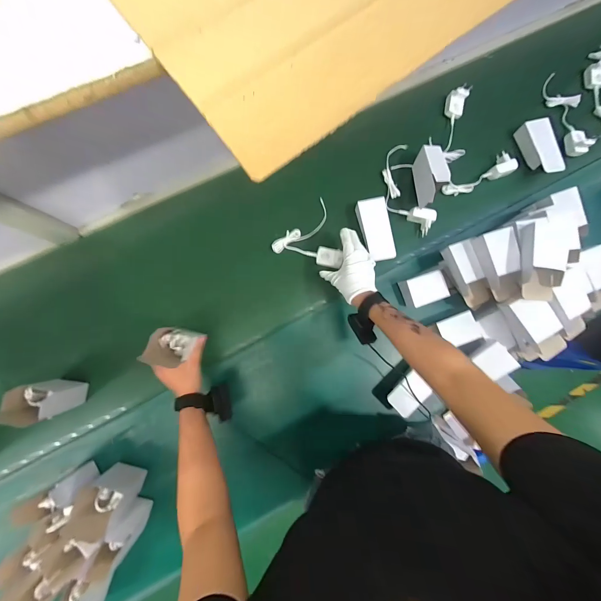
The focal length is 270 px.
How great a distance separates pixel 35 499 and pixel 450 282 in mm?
926

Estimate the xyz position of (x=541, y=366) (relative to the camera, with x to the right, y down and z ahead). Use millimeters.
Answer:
(1003, 274, 1117)

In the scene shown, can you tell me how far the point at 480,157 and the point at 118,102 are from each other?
80.9cm

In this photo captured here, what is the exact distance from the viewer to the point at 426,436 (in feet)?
1.785

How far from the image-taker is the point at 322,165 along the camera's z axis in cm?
66.7

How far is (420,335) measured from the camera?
0.413 meters

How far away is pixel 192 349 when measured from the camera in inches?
20.77

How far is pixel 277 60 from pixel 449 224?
608 millimetres

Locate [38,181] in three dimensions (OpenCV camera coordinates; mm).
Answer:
(-463, -211, 491)

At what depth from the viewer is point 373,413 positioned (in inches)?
24.53

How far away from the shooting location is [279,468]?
0.590 metres

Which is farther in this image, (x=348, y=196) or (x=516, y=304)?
(x=348, y=196)

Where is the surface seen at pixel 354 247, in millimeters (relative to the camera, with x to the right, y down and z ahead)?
(110, -108, 550)

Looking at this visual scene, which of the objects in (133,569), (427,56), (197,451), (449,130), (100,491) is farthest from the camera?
(449,130)

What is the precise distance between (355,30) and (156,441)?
0.750 meters

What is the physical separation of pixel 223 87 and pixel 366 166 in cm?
55.2

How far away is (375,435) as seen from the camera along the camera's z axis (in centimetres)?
60.8

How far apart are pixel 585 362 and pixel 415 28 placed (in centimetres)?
124.9

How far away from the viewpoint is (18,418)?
49.2cm

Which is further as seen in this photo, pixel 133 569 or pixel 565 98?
pixel 565 98

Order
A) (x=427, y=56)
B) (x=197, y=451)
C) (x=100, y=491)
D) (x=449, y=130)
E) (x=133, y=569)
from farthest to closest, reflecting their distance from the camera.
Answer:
(x=449, y=130), (x=133, y=569), (x=100, y=491), (x=197, y=451), (x=427, y=56)

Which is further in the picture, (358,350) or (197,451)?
(358,350)

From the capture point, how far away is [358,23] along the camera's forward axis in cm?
21.7
